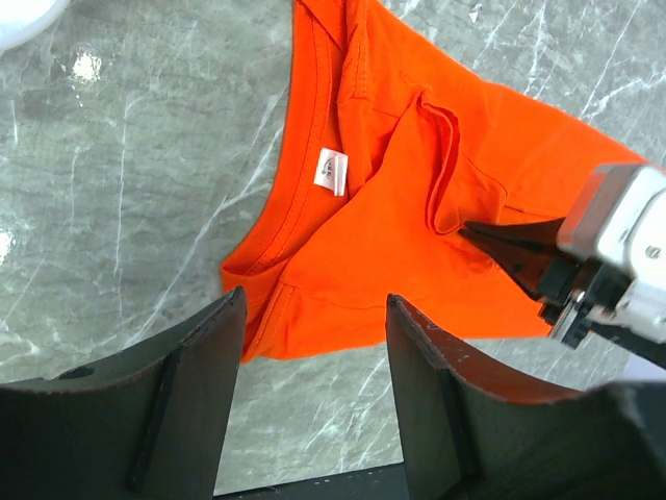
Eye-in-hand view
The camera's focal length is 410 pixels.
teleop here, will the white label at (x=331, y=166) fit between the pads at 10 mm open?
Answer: no
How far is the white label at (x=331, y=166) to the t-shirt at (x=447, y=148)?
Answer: Looks like 96 mm.
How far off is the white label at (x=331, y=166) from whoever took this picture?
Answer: I'd say 279 mm.
